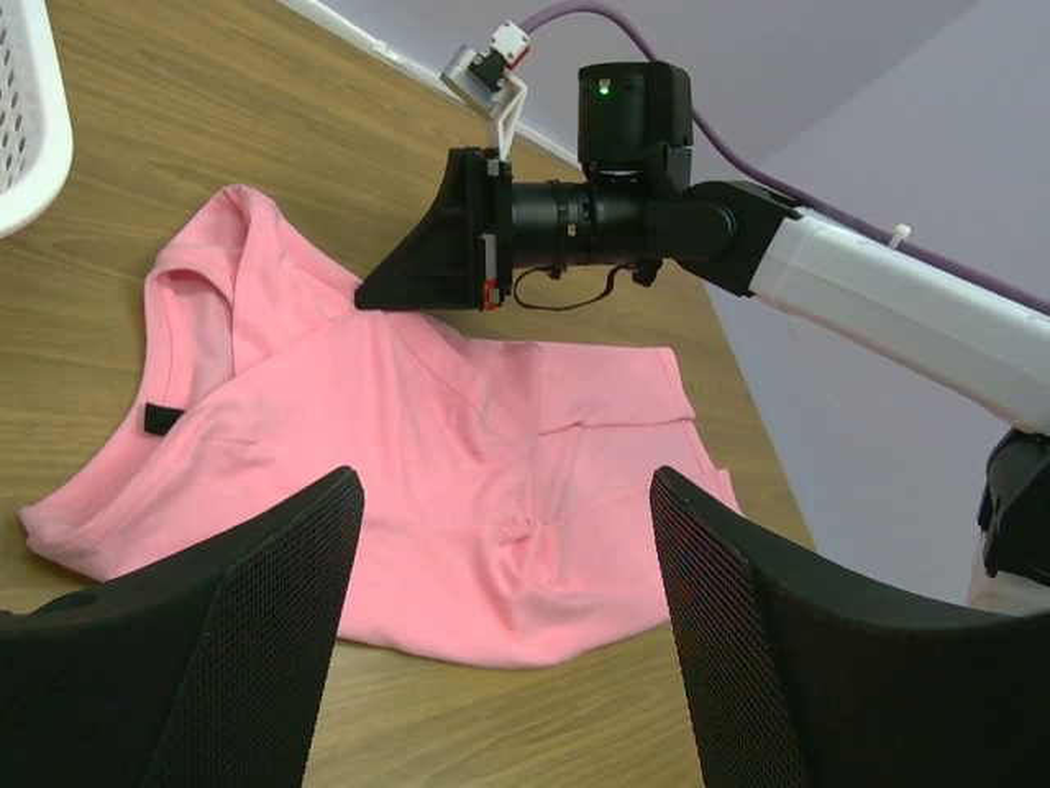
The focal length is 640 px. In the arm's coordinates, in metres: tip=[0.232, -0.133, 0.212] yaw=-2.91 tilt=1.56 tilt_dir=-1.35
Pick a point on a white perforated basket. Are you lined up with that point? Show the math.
White perforated basket: at (35, 114)
Spot straight below the gripper: (186, 667)
Gap right in the picture ≈ -0.139 m
Gap up in the picture ≈ 0.159 m
Picture right, in the arm's axes = (cos(yaw), sin(yaw)) = (cos(-2.91), sin(-2.91)) = (-0.973, -0.230)
Picture up, in the arm's axes = (-sin(yaw), cos(yaw)) = (0.230, -0.973)
Move = gap right × picture right + gap up × picture up = -0.139 × (-0.973, -0.230) + 0.159 × (0.230, -0.973) = (0.172, -0.123) m
New position = tip + move = (0.232, -0.133) + (0.172, -0.123) = (0.404, -0.256) m
Distance to move = √(0.172² + (-0.123)²) = 0.211 m
Lined up (within 0.02 m)? 0.211 ≥ 0.02, so no
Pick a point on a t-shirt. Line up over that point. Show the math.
T-shirt: at (504, 458)
Spot straight below the gripper: (186, 667)
Gap right in the picture ≈ 0.170 m
Gap up in the picture ≈ 0.180 m
Picture right, in the arm's axes = (cos(yaw), sin(yaw)) = (cos(-2.91), sin(-2.91)) = (-0.973, -0.230)
Picture up, in the arm's axes = (-sin(yaw), cos(yaw)) = (0.230, -0.973)
Move = gap right × picture right + gap up × picture up = 0.170 × (-0.973, -0.230) + 0.180 × (0.230, -0.973) = (-0.124, -0.214) m
New position = tip + move = (0.232, -0.133) + (-0.124, -0.214) = (0.108, -0.347) m
Distance to move = √((-0.124)² + (-0.214)²) = 0.247 m
Lined up before moving (within 0.02 m)? 0.247 ≥ 0.02, so no
